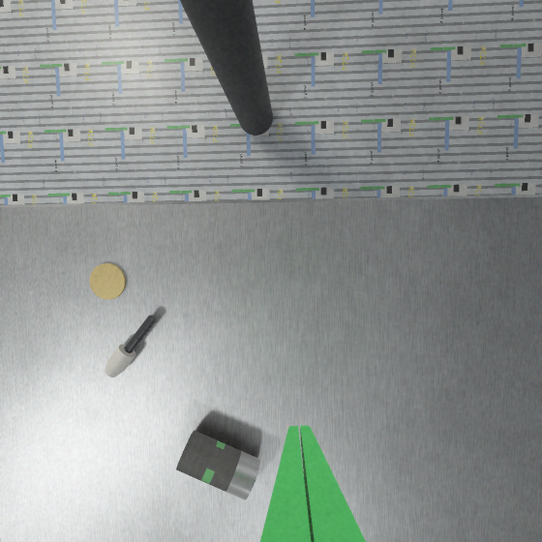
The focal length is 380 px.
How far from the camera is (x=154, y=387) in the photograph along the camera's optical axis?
10.62 inches

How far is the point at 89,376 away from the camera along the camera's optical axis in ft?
0.892

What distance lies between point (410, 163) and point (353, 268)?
850 millimetres

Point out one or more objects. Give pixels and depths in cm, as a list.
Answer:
- plug (128, 349): 25.8 cm
- battery (219, 465): 24.6 cm
- coin (107, 281): 26.3 cm

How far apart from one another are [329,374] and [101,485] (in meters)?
0.185

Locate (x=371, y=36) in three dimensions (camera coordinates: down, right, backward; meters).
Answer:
(-0.595, 0.254, -0.974)

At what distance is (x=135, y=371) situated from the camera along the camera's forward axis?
0.269 metres

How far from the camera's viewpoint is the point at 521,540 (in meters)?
0.264

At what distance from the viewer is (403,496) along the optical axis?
0.266 metres

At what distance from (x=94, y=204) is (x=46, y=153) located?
0.972 meters

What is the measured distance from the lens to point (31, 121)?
3.433 ft

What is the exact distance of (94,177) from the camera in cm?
105.0

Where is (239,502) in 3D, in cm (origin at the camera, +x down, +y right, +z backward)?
(16.5, -2.2, -27.4)

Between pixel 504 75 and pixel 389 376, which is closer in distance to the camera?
pixel 389 376

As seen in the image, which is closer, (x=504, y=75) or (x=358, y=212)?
(x=358, y=212)

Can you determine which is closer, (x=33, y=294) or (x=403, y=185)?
(x=33, y=294)

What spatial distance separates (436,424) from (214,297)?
0.173 meters

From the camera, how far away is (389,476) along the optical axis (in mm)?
265
